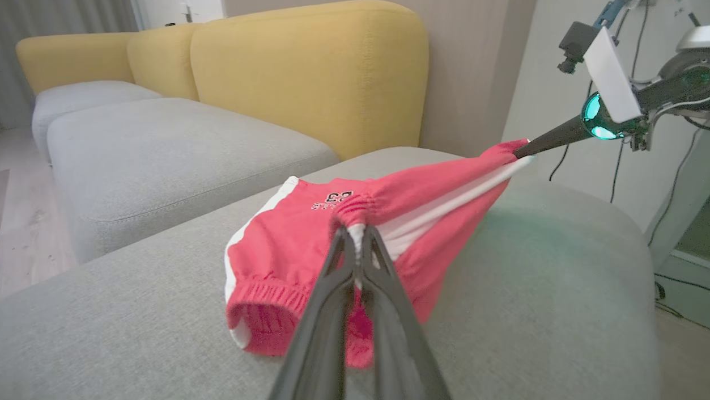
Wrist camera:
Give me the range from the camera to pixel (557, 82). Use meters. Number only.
0.859
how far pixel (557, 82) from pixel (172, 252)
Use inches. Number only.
43.1
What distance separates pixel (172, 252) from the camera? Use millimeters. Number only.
292
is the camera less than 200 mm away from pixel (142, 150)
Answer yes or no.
no
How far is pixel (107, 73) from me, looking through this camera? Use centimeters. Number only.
195.3
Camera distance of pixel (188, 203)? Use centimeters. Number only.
49.0
